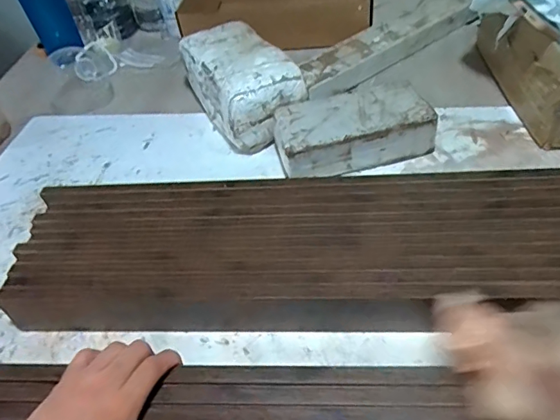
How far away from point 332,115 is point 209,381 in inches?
15.37

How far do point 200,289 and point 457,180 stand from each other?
308 mm

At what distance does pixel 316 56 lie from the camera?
813 mm

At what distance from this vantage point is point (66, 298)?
1.548 feet

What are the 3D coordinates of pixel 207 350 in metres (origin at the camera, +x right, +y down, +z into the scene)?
(-0.075, 0.145, 0.476)

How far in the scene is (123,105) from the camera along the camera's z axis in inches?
34.93

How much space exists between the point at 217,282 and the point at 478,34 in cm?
72.3

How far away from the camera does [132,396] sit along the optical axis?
0.352 meters

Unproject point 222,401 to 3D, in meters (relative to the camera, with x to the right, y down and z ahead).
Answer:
(-0.045, 0.151, 0.367)

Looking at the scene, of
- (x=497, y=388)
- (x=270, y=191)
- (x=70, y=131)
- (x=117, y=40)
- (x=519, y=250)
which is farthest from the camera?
(x=117, y=40)

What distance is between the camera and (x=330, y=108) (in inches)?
25.26

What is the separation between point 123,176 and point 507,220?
1.709ft

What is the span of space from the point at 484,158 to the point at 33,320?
1.951ft

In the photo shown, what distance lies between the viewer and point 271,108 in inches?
25.63

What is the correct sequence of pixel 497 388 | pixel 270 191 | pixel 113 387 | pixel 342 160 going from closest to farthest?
pixel 497 388 < pixel 113 387 < pixel 270 191 < pixel 342 160

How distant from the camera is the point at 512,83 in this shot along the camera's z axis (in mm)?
701

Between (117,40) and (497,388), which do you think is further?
(117,40)

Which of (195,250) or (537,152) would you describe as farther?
(537,152)

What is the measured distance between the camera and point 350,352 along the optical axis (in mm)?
451

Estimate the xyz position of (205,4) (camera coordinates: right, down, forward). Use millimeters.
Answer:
(-171, -471, 1062)

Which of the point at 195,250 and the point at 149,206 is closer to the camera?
the point at 195,250

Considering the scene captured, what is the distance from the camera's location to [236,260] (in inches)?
18.42

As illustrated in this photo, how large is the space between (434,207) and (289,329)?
0.659 feet
